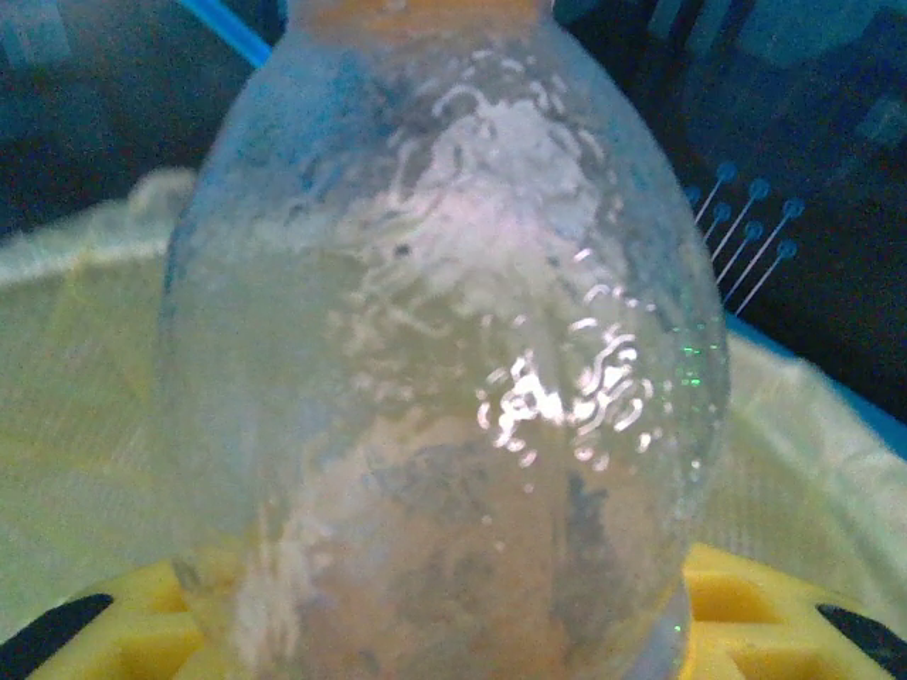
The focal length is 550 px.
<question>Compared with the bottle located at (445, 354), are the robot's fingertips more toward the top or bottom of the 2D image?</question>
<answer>bottom</answer>
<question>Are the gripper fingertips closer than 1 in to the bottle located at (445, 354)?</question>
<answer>no</answer>
